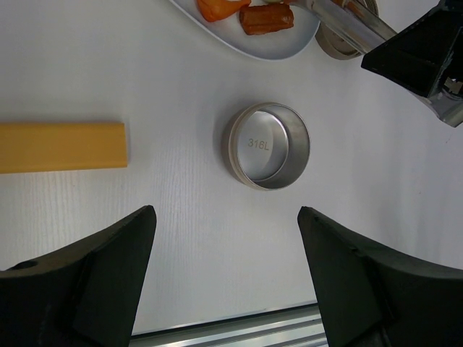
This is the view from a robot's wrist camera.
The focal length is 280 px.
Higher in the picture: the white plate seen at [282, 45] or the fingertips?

the white plate seen at [282, 45]

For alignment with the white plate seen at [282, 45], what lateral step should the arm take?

6.8 centimeters right

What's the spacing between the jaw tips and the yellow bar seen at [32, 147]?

24.7 centimeters

